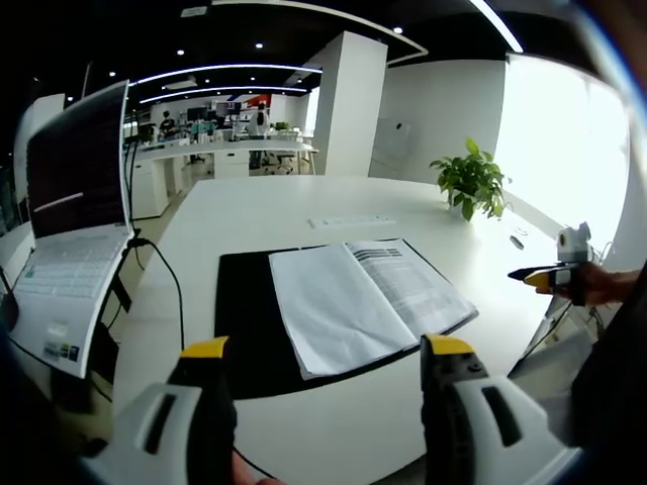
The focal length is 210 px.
Query: Tell me how far it is between the green leafy potted plant @ x=470, y=181 and point x=479, y=263. Give it in m.
Result: ~0.41 meters.
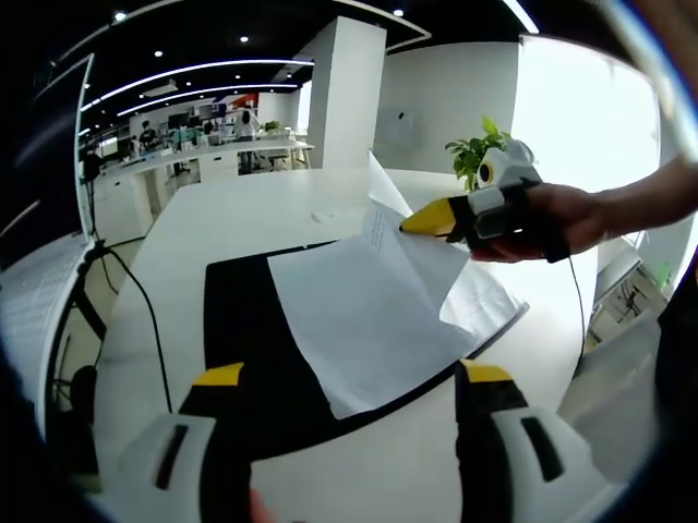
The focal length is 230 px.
Query: Tell me how far it is between point x=229, y=229 and the folder @ x=241, y=328. Give it in m.
Result: ~0.30 meters.
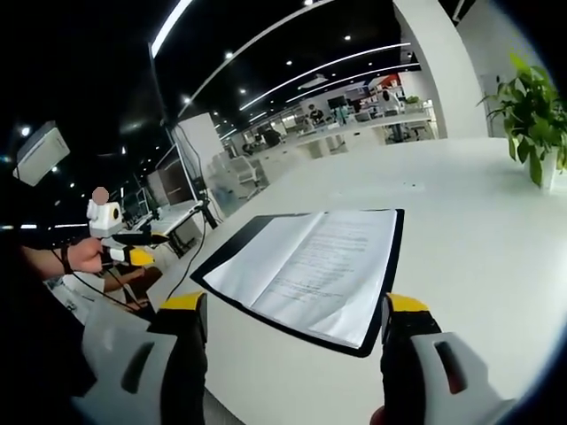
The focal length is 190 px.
Query: Tell me how far it is between point x=408, y=102 and the folder @ x=390, y=266. Give it in m.
Result: ~5.45 meters.
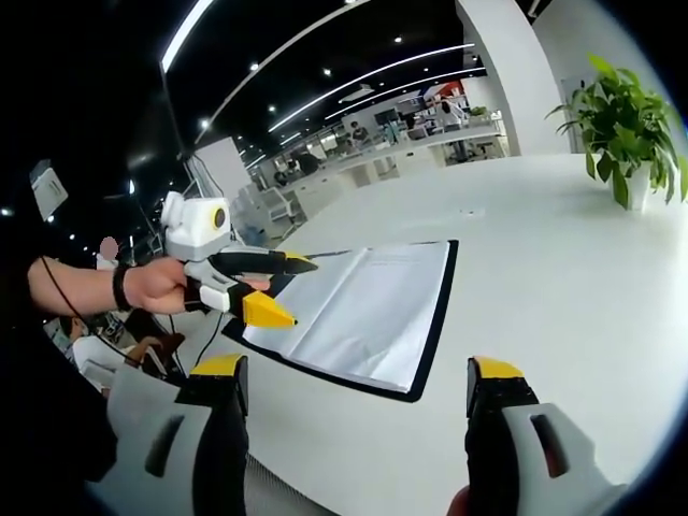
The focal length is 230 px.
Query: Tell me how far it is between the folder @ x=367, y=301 and point x=214, y=168. Give it in m.
Result: ~4.77 meters.
